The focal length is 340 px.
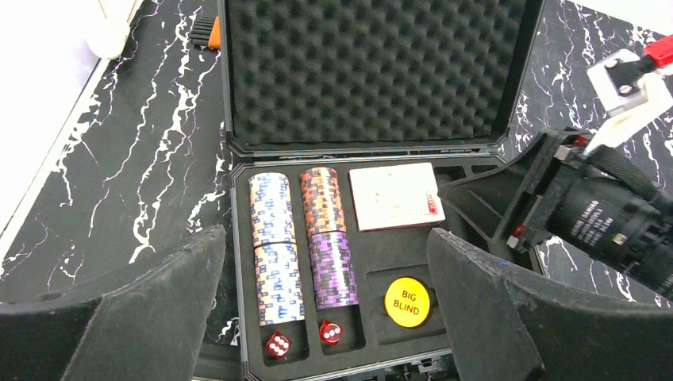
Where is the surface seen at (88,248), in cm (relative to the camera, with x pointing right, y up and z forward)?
(-23.7, -5.3, 33.2)

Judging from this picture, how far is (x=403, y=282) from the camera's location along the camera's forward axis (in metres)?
0.35

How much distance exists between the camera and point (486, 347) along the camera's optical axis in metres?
0.09

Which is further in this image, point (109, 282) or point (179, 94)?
point (179, 94)

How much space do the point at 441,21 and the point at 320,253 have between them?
0.27m

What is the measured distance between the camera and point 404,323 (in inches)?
13.37

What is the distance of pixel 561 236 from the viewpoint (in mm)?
257

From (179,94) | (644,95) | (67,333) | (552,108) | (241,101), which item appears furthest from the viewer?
(552,108)

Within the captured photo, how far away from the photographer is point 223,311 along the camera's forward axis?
340 millimetres

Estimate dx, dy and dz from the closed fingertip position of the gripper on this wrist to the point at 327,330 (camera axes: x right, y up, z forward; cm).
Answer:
(0.0, -10.6, 16.0)

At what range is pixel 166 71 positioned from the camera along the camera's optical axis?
1.370 ft

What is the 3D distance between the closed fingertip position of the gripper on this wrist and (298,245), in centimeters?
17.9

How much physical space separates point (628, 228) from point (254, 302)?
0.924ft

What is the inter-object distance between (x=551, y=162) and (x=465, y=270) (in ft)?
0.61

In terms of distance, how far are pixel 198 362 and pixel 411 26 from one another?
15.51 inches

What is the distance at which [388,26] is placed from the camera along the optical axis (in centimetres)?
34.9

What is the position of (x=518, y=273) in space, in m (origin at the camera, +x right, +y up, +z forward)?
(0.051, -0.022, 0.093)

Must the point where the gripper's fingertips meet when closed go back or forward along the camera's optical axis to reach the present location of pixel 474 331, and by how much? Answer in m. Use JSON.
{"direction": "back", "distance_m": 0.048}

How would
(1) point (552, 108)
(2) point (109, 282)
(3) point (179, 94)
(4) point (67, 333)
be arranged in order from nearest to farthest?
(4) point (67, 333)
(2) point (109, 282)
(3) point (179, 94)
(1) point (552, 108)

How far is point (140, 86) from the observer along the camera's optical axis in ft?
1.32

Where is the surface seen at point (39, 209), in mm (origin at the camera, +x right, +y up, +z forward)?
(-287, -16, 334)

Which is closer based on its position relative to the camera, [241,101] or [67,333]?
[67,333]

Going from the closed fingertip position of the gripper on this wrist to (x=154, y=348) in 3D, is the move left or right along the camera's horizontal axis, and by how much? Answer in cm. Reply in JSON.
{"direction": "left", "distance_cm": 4.4}

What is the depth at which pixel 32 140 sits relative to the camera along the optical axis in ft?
1.12

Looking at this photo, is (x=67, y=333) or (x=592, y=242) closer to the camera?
(x=67, y=333)

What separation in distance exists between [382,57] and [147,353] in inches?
13.61
